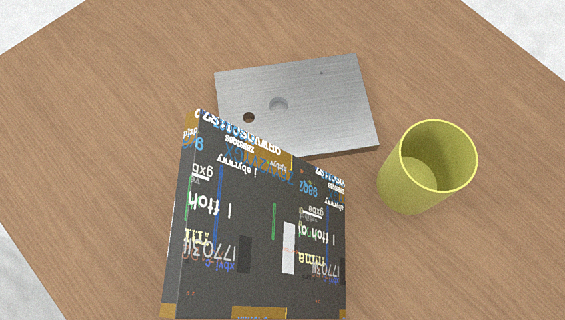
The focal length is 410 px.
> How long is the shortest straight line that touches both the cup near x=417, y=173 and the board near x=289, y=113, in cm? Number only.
1.8
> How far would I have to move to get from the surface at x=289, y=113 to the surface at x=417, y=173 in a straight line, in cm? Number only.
16.8
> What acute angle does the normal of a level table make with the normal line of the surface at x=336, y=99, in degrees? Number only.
0
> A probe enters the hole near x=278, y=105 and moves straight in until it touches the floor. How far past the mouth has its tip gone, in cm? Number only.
1.1
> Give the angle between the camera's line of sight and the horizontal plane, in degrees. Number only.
71
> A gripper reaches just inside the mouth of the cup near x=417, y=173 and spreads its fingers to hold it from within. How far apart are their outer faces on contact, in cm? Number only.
7.1
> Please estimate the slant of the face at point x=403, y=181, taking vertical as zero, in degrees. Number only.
0
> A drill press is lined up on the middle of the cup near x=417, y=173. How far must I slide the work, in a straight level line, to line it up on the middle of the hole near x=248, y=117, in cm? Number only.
20.4
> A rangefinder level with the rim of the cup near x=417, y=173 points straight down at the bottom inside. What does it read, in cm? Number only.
10.1
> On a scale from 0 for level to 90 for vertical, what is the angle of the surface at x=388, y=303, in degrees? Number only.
0
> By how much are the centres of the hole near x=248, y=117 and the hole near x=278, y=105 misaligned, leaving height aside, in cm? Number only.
3.9
